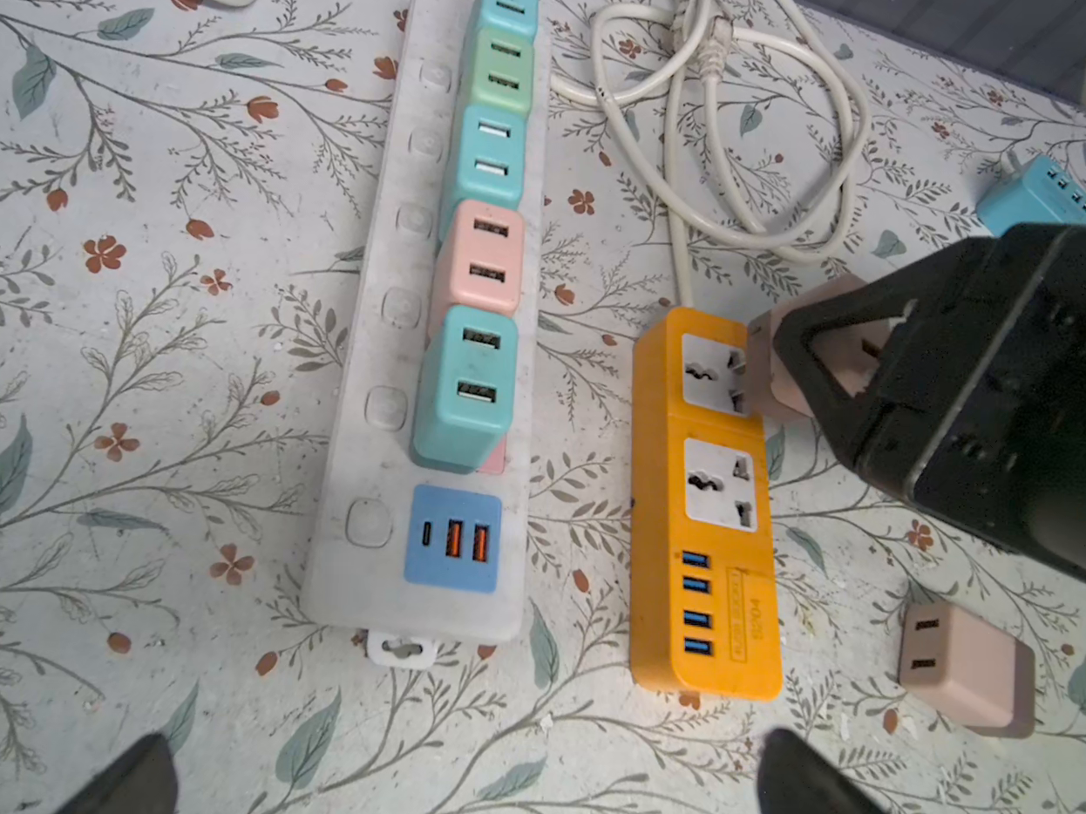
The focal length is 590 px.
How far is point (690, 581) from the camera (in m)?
0.23
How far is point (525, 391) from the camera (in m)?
0.24
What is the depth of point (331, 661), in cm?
21.7
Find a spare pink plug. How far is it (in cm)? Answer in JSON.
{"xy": [968, 668], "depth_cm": 25.6}
